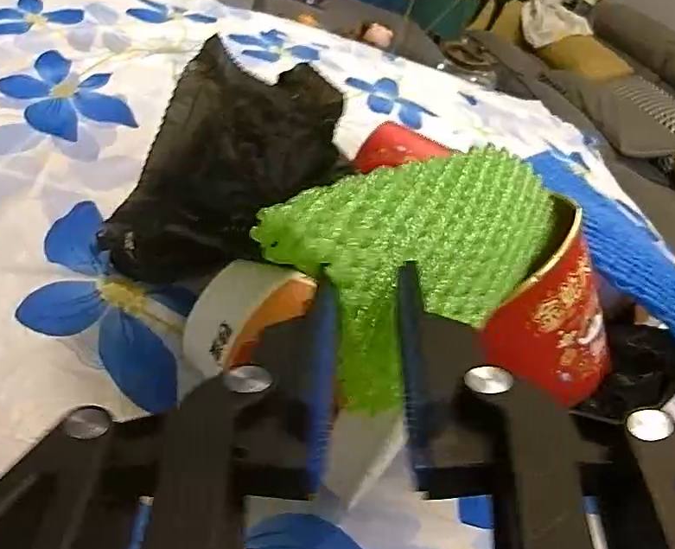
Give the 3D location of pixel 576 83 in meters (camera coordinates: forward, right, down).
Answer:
(1.946, 1.013, -0.769)

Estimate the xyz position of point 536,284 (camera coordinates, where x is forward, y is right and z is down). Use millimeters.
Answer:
(173, 68, 6)

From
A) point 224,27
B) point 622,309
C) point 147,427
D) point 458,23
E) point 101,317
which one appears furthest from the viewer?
point 458,23

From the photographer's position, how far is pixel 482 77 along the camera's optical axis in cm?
100.6

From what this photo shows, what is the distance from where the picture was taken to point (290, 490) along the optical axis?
73 mm

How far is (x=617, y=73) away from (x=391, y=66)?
211.2cm

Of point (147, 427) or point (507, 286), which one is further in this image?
point (507, 286)

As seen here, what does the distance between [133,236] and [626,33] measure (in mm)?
2985

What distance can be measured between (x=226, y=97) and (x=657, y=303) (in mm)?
209

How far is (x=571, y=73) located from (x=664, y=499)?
2.385 meters

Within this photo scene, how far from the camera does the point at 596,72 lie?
214.8 centimetres

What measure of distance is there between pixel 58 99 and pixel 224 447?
30.9 centimetres

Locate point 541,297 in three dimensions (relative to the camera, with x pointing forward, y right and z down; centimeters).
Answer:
(17.6, 7.1, 1.0)

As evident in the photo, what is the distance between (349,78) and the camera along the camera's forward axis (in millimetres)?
506

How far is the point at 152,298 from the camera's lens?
0.223 metres

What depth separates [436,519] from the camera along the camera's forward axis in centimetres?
19.2

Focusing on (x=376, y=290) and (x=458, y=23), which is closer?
(x=376, y=290)

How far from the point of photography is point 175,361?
0.206 m

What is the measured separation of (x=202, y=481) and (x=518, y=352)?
0.145 meters

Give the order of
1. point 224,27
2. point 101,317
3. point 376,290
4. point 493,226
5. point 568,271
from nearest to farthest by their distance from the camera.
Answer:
point 376,290, point 493,226, point 568,271, point 101,317, point 224,27

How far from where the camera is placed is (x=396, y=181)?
0.146 metres

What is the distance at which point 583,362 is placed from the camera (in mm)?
197

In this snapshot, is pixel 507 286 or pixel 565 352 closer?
pixel 507 286
